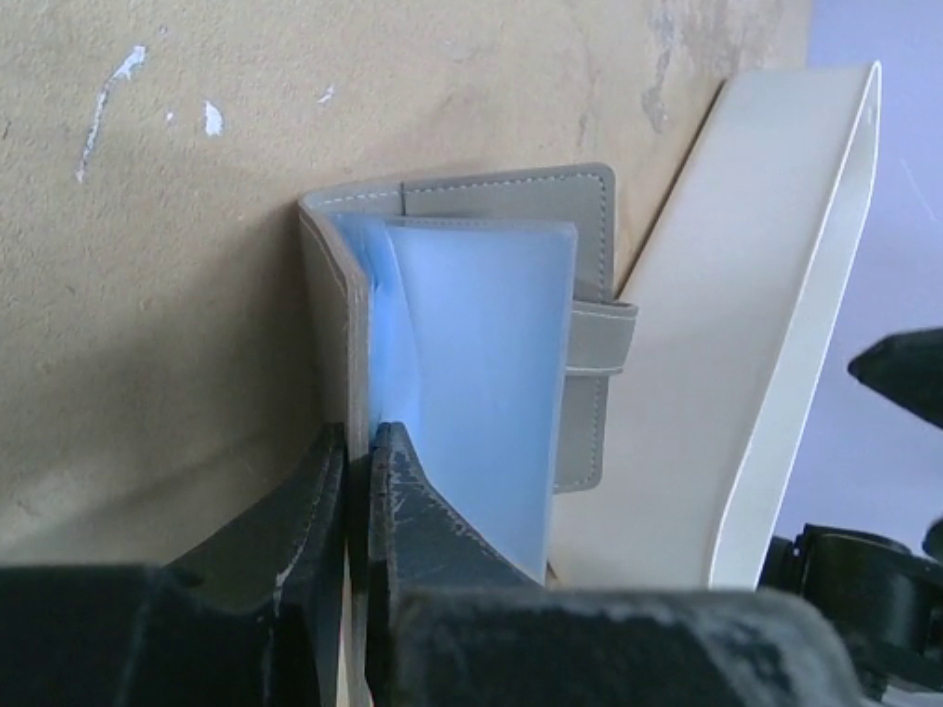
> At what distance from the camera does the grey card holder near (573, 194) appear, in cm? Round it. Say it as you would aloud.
Twenty centimetres
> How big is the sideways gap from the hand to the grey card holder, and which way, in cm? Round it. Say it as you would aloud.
Right: five centimetres
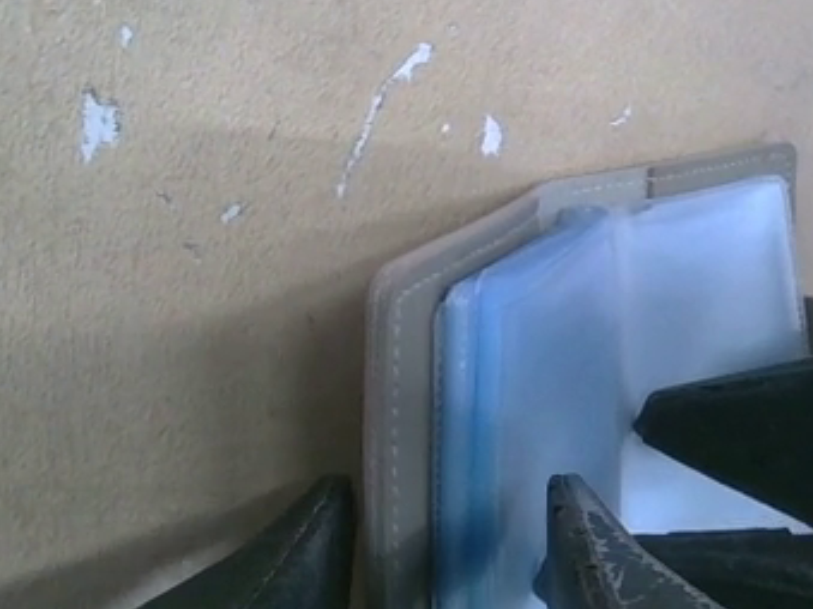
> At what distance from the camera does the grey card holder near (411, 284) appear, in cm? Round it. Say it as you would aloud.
Fourteen centimetres
